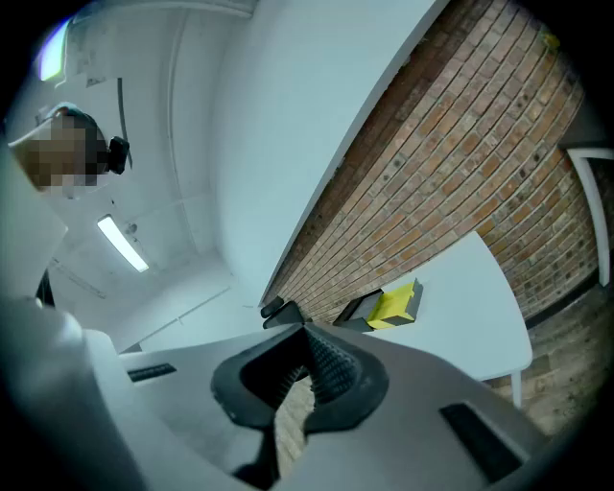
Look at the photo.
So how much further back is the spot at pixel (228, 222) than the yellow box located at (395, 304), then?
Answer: 124.2 centimetres
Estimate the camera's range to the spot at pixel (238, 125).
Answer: 88.7 centimetres
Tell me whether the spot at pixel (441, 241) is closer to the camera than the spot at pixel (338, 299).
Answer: yes
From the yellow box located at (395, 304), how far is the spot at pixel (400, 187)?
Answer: 52.9 centimetres
